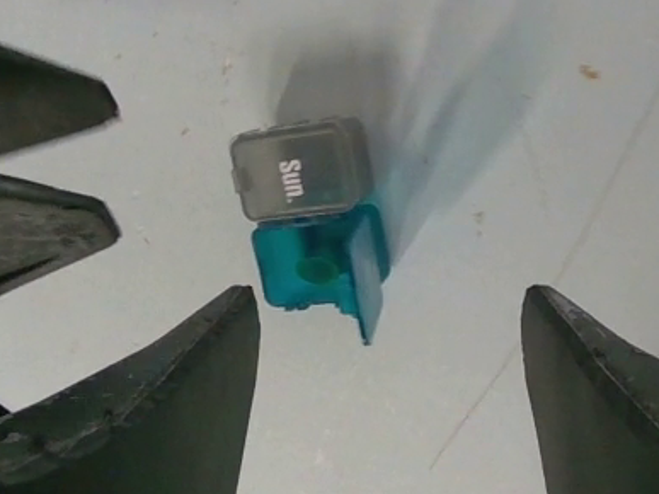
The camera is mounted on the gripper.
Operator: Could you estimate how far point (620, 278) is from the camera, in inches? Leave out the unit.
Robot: 8.6
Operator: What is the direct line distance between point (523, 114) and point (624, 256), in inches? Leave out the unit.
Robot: 2.1
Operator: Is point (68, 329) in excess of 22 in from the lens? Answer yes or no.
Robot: no
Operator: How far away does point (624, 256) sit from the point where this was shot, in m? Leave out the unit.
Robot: 0.215
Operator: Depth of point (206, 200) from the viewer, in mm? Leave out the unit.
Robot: 266
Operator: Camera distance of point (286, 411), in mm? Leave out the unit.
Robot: 280
